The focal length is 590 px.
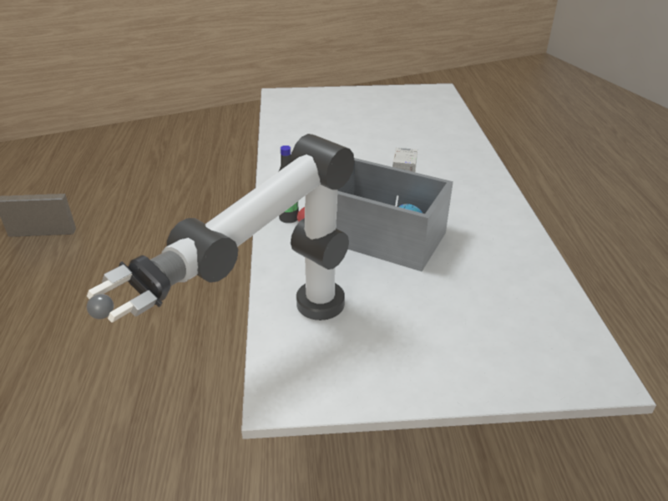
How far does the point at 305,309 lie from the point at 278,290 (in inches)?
5.05

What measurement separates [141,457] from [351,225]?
44.65 inches

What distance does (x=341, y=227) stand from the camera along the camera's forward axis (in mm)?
1593

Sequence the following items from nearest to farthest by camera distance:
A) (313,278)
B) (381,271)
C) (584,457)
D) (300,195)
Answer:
(300,195)
(313,278)
(381,271)
(584,457)

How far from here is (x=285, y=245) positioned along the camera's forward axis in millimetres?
1641

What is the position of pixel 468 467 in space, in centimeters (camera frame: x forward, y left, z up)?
(198.5, -45.2, -73.2)

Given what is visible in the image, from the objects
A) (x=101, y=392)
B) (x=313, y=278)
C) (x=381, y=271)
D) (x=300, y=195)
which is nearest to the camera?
(x=300, y=195)

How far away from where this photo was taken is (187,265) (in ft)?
3.37

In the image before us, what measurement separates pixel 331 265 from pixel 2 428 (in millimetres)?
1543

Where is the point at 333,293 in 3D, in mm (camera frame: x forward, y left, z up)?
(1403, 1, -103)

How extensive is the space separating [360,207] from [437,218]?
8.17 inches

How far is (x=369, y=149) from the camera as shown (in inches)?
82.70

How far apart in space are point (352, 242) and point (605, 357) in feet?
2.23

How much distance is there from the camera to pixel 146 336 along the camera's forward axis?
97.24 inches

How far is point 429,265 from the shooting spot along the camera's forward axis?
61.83 inches

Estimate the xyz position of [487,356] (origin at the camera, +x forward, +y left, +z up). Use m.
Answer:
(1.309, -0.341, -0.235)

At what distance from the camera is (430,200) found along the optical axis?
1.64 meters

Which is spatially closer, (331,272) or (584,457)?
(331,272)

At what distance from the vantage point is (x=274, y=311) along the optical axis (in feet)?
4.67

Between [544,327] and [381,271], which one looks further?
[381,271]

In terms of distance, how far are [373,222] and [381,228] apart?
2.5 cm

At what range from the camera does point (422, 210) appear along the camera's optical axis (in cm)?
167.0
